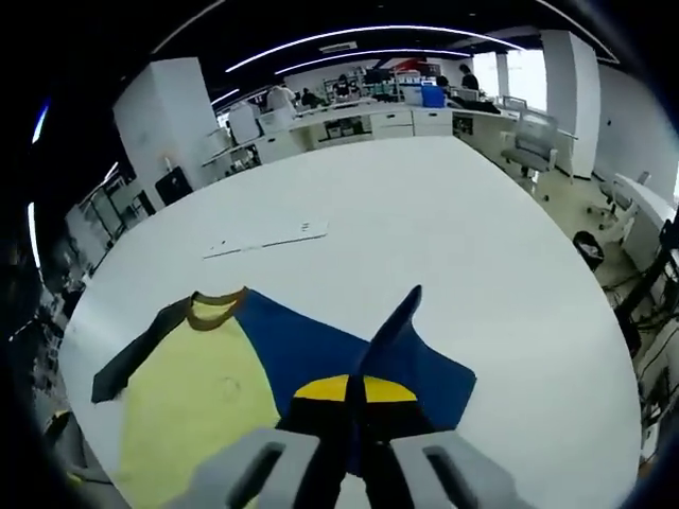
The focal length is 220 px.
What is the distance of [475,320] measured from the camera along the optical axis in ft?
0.716

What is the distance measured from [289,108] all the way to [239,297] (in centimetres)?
230.7

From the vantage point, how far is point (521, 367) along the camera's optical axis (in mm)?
166

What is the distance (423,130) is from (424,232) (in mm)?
1966

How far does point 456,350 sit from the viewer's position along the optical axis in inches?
7.94

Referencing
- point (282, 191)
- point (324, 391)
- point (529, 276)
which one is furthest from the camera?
point (282, 191)

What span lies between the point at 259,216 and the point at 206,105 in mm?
2990

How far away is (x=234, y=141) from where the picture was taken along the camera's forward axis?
1.846 m

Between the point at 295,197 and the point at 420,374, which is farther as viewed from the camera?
the point at 295,197

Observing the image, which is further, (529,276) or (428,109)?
(428,109)

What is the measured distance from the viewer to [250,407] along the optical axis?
0.185 metres

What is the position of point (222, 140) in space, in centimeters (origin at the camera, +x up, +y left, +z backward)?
(141.7, 137.4, -180.0)

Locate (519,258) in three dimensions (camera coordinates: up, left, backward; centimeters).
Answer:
(2.1, -24.8, -26.1)

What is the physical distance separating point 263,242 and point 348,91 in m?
5.461

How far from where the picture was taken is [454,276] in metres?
0.267

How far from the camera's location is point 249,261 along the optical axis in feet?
1.214

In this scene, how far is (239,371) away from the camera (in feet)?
0.716
